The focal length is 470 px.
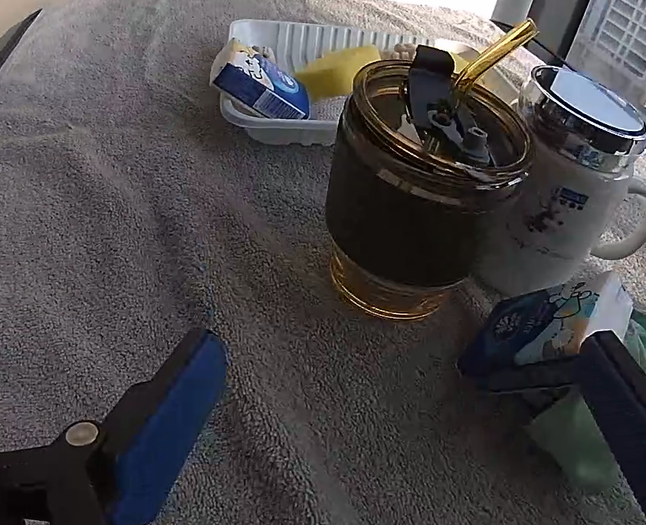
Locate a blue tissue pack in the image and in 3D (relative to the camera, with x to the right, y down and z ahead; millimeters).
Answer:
(259,88), at (-46, -118, 308)

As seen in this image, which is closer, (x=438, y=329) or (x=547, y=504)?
(x=547, y=504)

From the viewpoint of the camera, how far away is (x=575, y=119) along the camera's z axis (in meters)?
0.19

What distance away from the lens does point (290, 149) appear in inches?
13.34

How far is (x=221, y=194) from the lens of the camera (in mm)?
286

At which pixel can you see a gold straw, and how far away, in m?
(494, 53), 0.172 m

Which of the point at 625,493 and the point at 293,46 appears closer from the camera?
the point at 625,493

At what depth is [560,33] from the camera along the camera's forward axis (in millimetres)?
784

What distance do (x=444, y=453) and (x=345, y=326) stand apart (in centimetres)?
8.2

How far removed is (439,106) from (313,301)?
0.12m

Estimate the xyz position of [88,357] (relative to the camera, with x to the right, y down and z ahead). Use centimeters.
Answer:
(-11.4, 4.8, 20.5)

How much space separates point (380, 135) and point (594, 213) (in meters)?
0.13

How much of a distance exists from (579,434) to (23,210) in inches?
12.94

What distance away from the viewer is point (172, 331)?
22.5cm

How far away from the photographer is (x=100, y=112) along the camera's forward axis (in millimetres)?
336

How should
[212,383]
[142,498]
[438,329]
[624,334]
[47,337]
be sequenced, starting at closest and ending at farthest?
[142,498] < [212,383] < [624,334] < [47,337] < [438,329]

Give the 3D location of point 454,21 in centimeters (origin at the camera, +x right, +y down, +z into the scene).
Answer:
(19.0, -36.1, 62.5)

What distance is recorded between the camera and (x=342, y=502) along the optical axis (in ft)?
0.59

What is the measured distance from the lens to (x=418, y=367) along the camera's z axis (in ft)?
0.76
